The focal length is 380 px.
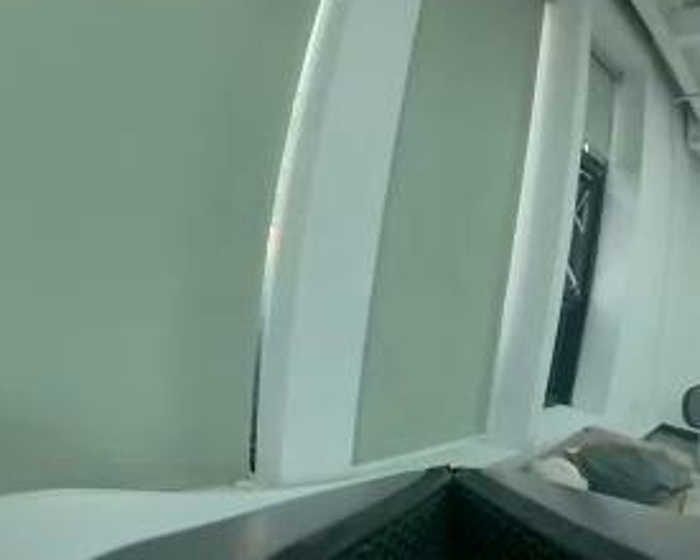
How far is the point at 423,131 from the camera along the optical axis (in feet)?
4.177

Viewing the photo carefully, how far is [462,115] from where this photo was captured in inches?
53.45

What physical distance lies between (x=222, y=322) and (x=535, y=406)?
1.282m

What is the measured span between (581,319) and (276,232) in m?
1.957

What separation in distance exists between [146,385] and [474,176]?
1284 millimetres

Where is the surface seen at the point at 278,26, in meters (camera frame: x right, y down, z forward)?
(-0.231, -0.715, 1.015)

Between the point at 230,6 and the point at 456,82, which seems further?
the point at 456,82

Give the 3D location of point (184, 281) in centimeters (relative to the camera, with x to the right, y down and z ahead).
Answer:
(-41.9, 0.2, 98.3)

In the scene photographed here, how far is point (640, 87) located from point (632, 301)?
1.440 meters

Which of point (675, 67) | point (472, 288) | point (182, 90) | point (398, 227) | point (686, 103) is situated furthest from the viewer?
point (686, 103)

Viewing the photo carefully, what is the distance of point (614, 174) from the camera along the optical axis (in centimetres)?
201.4

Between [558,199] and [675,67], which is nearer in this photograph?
[558,199]

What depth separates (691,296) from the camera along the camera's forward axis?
2.517 m

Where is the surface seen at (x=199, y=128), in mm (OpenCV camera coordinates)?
(-391, -379, 960)

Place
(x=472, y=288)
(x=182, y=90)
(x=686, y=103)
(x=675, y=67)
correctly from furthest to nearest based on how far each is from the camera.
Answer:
(x=686, y=103), (x=675, y=67), (x=472, y=288), (x=182, y=90)

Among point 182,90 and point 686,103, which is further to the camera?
point 686,103

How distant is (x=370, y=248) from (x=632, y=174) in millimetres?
1971

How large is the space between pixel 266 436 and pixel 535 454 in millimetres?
1113

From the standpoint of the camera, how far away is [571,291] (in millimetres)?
2042

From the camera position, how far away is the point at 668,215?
2.176 meters

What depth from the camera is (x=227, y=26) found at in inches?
37.38

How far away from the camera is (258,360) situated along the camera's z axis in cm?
110.2

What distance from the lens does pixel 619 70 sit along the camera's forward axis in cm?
198.3
